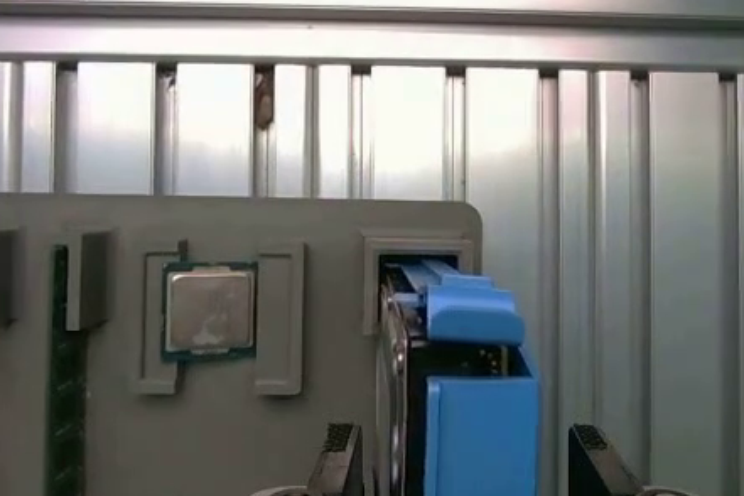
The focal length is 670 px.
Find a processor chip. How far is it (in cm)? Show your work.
Position in the image: (206, 296)
Opposite edges: (209, 264), (209, 358)
Apparent size = 358 - 264 = 94 px
Actual size ≈ 3.6 cm
Depth = focal length × actual size / apparent size = 670 × 3.6 / 94 = 25.7 cm
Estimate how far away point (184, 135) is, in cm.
27.5
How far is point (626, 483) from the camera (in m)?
0.118
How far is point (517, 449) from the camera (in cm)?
11.8
